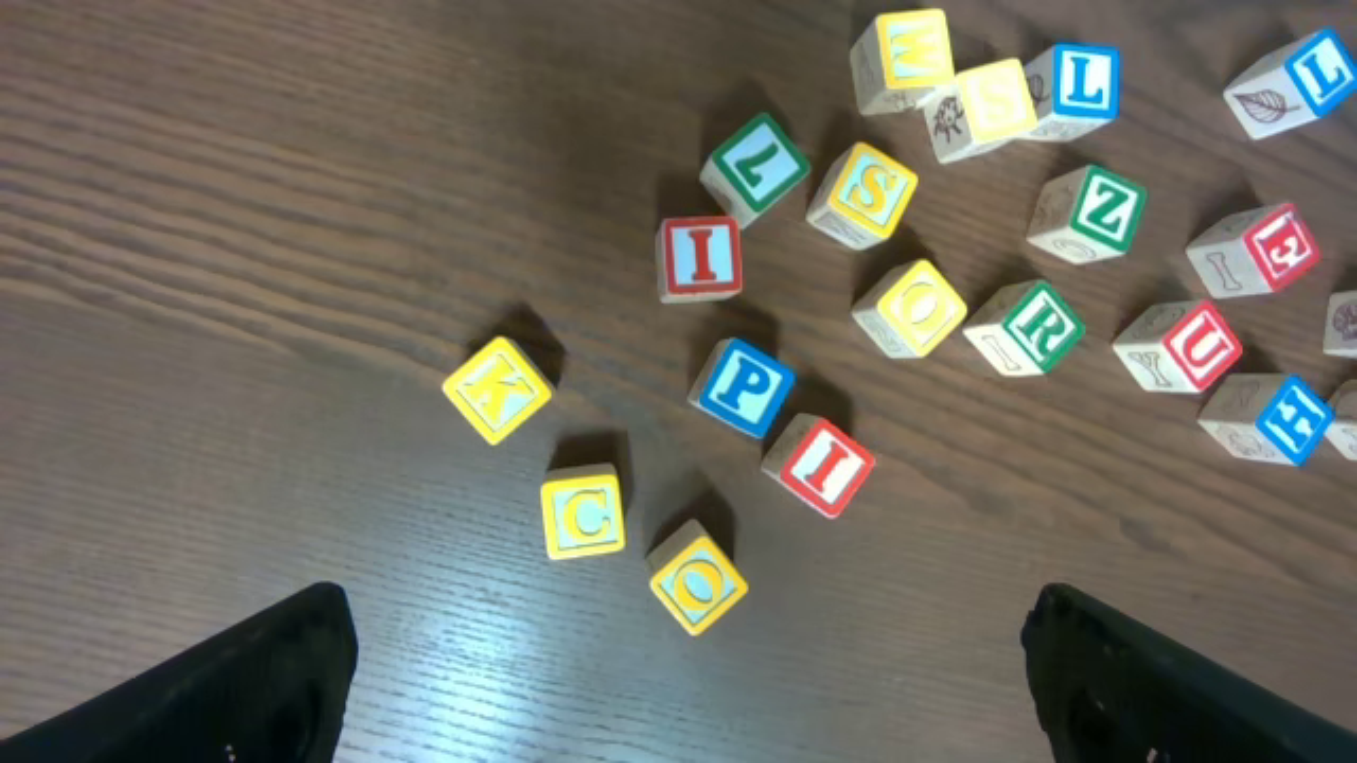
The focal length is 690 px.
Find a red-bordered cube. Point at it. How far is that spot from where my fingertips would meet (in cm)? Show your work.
Where the fingertips would meet: at (677, 626), depth: about 9.5 cm
Red-bordered cube: at (817, 463), depth: about 27.3 cm
Ahead = object depth - fingertip depth = 27.3 - 9.5 = 17.8 cm
Right of the fingertips: about 5.4 cm
Down from the fingertips: about -0.2 cm
Straight-line distance = sqrt(ahead^2 + right^2 + down^2) = sqrt(17.8^2 + 5.4^2 + (-0.2)^2) = 18.6 cm
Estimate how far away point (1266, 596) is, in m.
0.335
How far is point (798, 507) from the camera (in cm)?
30.4
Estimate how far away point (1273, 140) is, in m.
0.332
